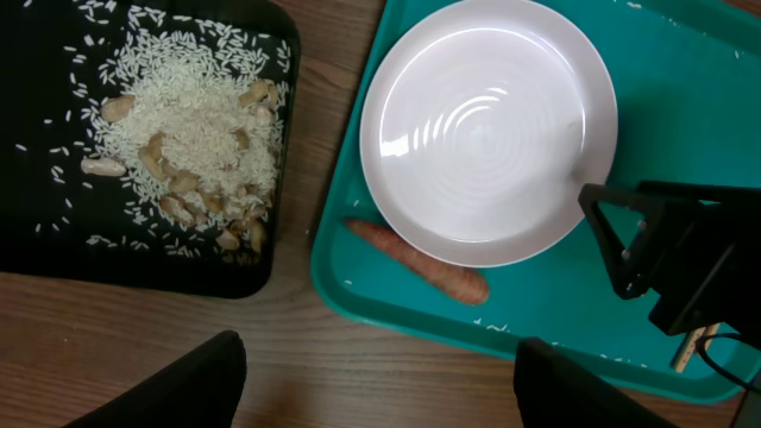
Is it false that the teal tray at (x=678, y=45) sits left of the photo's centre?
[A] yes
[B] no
A
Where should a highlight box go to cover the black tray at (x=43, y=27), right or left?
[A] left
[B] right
A
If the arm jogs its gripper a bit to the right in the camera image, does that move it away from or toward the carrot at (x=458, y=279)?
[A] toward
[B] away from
A
